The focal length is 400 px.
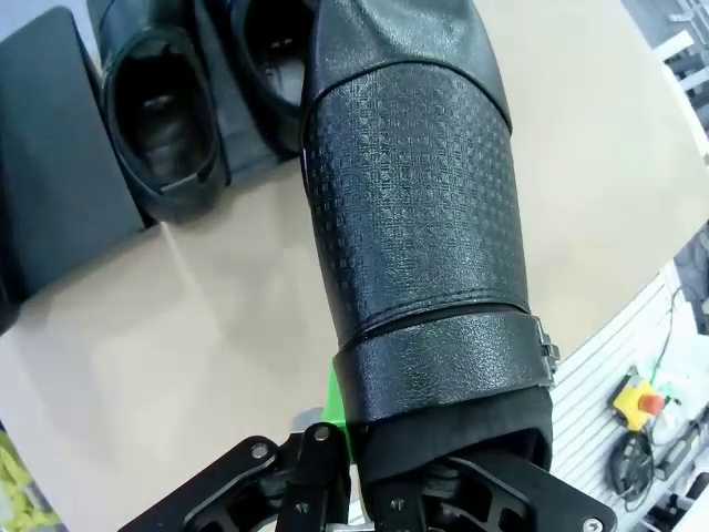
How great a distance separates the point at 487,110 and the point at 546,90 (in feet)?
1.56

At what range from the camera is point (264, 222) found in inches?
15.42

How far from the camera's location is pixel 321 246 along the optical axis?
0.378 ft

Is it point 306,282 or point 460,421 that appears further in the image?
point 306,282

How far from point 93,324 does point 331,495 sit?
372 millimetres

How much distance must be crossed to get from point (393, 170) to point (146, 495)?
16.93 inches

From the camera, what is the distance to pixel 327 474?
0.09m

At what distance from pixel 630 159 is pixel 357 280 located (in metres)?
0.62

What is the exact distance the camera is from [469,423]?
0.286 feet

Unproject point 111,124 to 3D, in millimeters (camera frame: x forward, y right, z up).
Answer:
(215, -161, 97)

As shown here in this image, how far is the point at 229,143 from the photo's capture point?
1.046 feet

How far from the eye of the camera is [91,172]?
0.930 ft

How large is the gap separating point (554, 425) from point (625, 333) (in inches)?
9.14

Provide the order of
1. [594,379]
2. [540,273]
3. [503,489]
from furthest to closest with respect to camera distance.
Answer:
1. [594,379]
2. [540,273]
3. [503,489]

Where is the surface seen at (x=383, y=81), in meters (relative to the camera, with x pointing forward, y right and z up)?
(0.106, 0.007, 0.055)

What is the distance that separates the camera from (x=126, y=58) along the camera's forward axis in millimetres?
211

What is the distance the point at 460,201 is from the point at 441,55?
4.8 cm

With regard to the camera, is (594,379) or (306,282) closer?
(306,282)

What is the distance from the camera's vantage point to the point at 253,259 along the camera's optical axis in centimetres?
38.7

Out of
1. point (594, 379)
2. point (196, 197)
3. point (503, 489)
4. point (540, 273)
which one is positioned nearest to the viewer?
point (503, 489)

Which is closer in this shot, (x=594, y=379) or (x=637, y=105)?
(x=637, y=105)

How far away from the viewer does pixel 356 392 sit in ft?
0.33

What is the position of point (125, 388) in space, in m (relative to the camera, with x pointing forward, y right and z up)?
(0.350, -0.237, -0.117)
